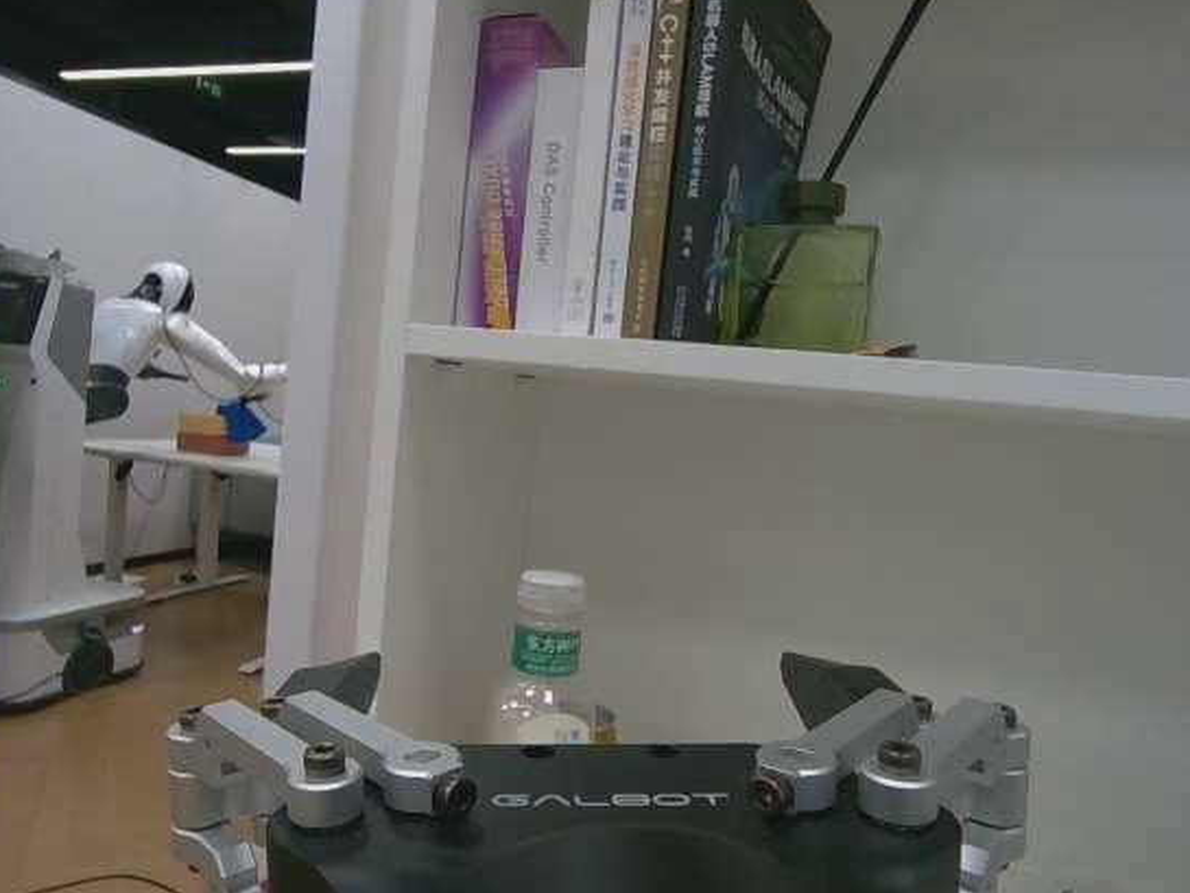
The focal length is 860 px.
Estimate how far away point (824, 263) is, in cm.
52.6
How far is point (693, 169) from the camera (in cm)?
49.0
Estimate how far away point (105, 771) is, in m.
2.175
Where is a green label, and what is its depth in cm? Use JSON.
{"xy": [546, 651], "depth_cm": 49.5}
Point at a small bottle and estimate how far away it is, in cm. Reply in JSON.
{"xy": [542, 710], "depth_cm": 49.2}
